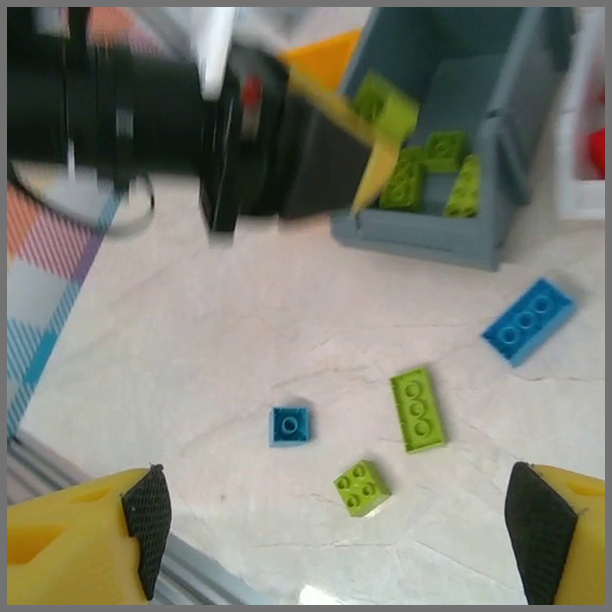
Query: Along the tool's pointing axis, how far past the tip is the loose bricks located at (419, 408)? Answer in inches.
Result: Something like 9.8 inches.
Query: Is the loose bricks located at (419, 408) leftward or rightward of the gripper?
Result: Going by the photo, right.
